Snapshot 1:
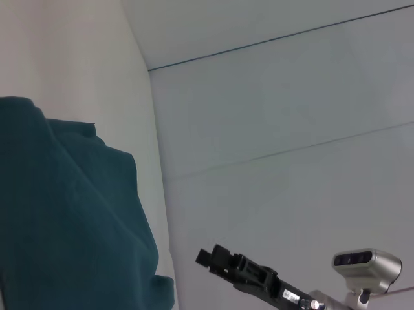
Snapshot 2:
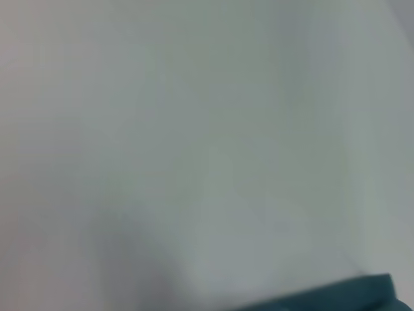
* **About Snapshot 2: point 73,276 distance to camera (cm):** 20.1
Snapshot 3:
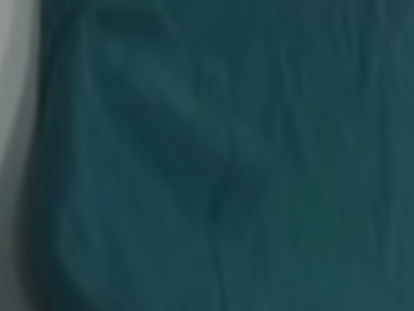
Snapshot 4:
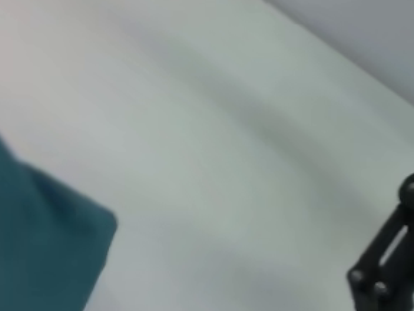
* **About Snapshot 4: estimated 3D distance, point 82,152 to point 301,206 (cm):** 14.2
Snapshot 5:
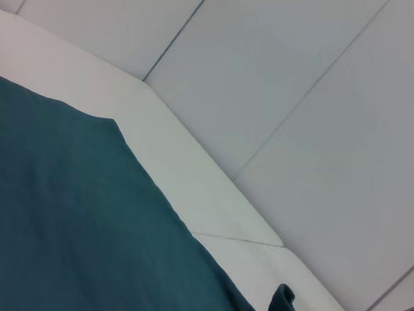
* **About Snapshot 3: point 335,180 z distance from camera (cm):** 41.4
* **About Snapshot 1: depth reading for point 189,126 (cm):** 110.1
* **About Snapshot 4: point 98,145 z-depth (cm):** 47.1
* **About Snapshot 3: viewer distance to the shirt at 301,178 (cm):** 38.1
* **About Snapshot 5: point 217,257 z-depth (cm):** 66.4
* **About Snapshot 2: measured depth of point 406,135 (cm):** 70.6
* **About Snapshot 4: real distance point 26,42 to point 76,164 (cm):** 11.2
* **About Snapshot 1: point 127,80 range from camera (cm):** 85.9
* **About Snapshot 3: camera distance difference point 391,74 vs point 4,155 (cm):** 31.3
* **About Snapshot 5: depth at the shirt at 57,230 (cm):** 45.6
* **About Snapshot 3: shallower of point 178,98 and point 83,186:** point 83,186
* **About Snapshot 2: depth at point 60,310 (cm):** 19.1
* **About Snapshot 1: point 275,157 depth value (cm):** 100.6
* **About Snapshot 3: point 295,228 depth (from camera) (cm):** 36.1
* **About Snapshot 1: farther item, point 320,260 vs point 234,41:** point 234,41
